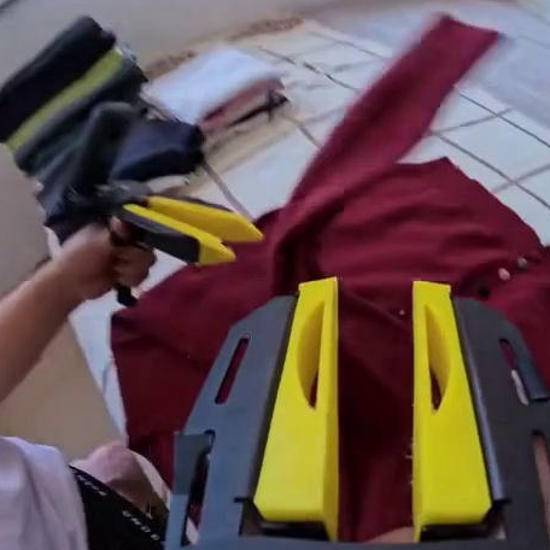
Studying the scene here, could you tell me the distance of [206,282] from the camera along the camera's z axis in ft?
1.72

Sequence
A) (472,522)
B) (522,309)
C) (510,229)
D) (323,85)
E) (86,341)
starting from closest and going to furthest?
(472,522) → (522,309) → (510,229) → (86,341) → (323,85)

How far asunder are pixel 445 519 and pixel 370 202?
21.96 inches

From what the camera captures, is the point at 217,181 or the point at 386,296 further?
the point at 217,181

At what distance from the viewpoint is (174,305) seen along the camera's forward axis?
519 millimetres

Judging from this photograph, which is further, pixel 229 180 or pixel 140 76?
pixel 140 76

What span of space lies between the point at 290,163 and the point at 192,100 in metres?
0.28

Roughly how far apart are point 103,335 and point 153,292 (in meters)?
0.14

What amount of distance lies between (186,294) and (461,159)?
58.0 cm

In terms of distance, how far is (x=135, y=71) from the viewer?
2.844 ft

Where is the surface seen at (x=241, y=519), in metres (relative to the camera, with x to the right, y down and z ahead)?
(-0.010, 0.047, 0.057)

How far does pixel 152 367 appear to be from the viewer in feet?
1.56

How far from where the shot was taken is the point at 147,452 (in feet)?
1.40

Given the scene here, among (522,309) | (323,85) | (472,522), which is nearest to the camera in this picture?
(472,522)

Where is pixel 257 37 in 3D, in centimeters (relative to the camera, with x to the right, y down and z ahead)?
(-13.1, -92.4, 119.8)

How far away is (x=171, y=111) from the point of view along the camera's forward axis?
0.74 m

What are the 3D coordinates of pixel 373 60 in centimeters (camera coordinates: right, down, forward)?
(25.3, -67.5, 92.6)

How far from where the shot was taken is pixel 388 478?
0.32 m

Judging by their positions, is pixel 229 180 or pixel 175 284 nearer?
pixel 175 284

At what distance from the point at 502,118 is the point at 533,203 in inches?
12.52

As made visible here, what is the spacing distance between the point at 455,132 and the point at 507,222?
0.984 ft

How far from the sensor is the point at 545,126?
65.3 cm

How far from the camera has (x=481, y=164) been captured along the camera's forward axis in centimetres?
59.2
